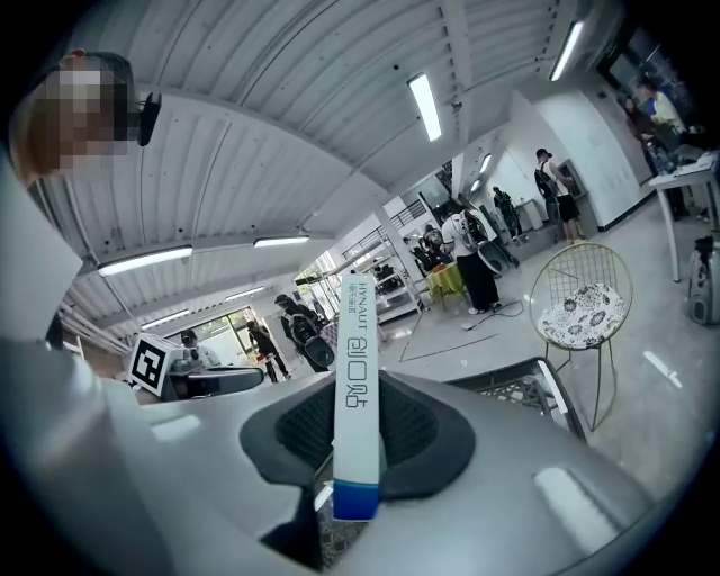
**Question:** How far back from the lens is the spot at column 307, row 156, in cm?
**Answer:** It's roughly 176.5 cm from the lens.

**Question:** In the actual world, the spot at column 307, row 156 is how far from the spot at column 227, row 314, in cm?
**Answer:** Close to 507.4 cm.

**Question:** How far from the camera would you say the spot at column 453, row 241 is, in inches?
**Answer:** Depth: 73.9 in.

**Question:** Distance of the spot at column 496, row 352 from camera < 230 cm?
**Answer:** Yes

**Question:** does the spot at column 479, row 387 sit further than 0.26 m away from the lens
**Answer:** Yes

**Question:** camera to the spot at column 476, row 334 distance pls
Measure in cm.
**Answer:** Somewhere near 165.2 cm.

